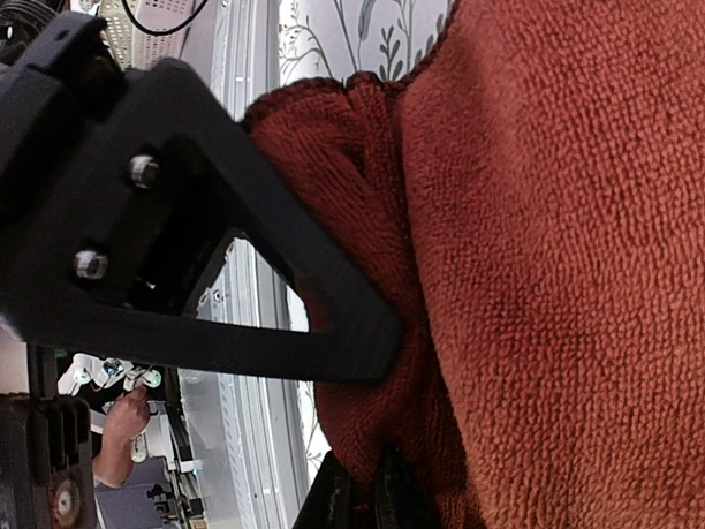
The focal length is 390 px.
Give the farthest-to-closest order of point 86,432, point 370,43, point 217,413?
point 217,413 > point 370,43 > point 86,432

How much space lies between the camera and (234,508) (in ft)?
1.089

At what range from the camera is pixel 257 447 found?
24.2 cm

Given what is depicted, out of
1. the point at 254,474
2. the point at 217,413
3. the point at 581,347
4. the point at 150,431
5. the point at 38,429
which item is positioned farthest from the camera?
the point at 150,431

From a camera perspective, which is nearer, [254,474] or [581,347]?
[581,347]

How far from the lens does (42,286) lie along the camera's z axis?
0.185 ft

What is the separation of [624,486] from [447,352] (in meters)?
0.038

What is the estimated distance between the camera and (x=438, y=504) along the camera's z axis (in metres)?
0.079

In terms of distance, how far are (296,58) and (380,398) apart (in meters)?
0.158

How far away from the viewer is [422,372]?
82 mm

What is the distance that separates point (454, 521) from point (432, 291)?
54 millimetres

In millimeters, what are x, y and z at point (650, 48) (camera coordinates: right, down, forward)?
(41, -30, 38)

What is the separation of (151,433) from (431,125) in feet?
3.390

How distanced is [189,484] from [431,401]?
0.801 meters

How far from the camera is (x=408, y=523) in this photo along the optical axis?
2.38 inches

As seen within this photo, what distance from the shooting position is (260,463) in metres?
0.237

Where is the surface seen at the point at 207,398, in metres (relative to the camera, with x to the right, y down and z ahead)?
(-0.155, 0.142, 0.384)

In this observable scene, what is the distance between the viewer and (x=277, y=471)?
21.0 cm

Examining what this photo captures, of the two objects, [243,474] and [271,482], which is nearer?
[271,482]

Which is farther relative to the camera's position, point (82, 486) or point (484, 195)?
point (82, 486)

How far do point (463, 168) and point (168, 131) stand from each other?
5.7cm

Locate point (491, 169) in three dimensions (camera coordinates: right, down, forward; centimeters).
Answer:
(2.4, -1.6, 6.3)

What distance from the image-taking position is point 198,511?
0.604 m
